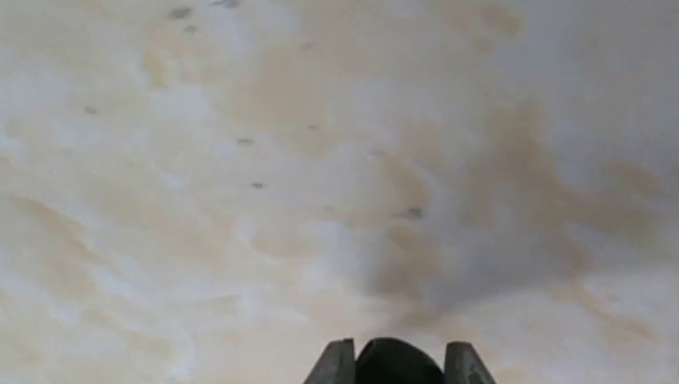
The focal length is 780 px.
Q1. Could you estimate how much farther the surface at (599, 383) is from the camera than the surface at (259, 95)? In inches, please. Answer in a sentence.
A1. The depth offset of the surface at (599, 383) relative to the surface at (259, 95) is 1.7 inches.

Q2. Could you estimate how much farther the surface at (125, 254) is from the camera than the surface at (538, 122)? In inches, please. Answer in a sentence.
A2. The depth offset of the surface at (125, 254) relative to the surface at (538, 122) is 1.4 inches.

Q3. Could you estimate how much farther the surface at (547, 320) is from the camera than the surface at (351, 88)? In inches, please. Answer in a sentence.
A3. The depth offset of the surface at (547, 320) relative to the surface at (351, 88) is 1.3 inches.

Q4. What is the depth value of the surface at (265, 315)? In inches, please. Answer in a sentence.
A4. The surface at (265, 315) has a depth from the camera of 6.7 inches.

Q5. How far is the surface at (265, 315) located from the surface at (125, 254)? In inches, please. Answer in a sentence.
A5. The distance separating the surface at (265, 315) and the surface at (125, 254) is roughly 1.2 inches.

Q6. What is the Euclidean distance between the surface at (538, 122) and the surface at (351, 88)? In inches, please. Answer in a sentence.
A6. The direct distance between the surface at (538, 122) and the surface at (351, 88) works out to 1.2 inches.

